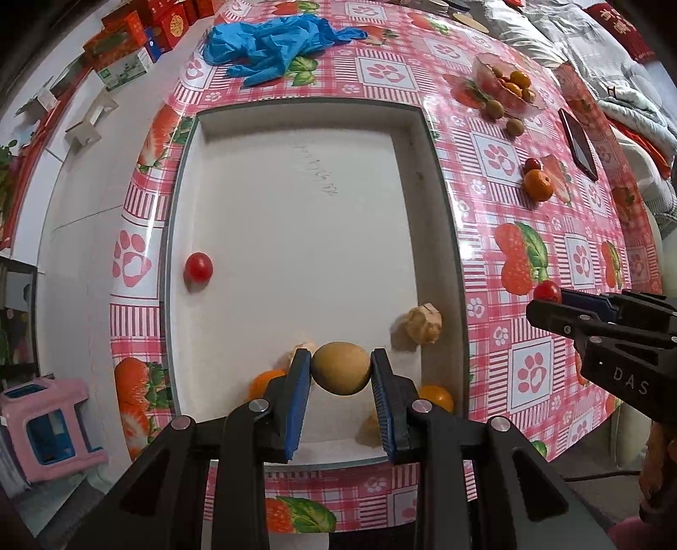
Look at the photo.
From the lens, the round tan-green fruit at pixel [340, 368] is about 108 millimeters away.
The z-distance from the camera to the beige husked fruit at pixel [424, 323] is 179 millimeters.
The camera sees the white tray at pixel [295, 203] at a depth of 204 millimeters.
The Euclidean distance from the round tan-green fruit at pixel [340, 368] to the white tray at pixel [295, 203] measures 146 millimeters.
